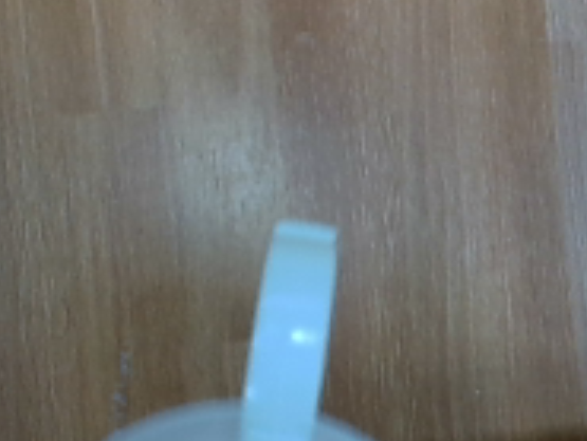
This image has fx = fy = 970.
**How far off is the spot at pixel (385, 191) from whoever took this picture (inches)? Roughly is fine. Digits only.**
9

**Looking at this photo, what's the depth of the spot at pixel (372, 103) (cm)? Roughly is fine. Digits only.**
23

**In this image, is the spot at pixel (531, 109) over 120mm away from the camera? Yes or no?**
Yes

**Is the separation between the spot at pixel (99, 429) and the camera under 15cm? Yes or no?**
No

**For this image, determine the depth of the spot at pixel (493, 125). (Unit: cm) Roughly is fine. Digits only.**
23

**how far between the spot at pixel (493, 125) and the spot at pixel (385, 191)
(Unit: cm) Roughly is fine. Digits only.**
3

